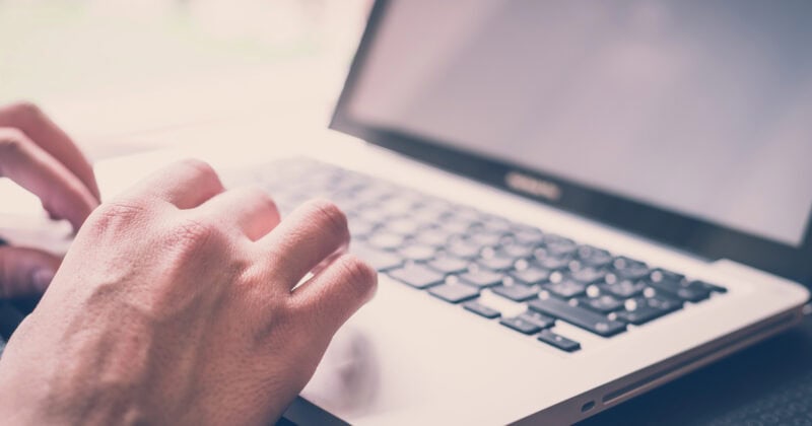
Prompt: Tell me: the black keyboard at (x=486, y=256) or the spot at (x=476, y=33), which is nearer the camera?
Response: the black keyboard at (x=486, y=256)

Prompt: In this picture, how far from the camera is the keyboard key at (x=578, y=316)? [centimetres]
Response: 45.6 cm

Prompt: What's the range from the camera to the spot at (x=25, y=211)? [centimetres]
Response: 53.7 cm

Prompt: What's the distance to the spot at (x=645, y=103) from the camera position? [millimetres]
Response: 549 mm

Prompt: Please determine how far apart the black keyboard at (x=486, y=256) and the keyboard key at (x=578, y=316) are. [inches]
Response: 2.7 in

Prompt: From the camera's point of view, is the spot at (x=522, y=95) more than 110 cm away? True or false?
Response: false

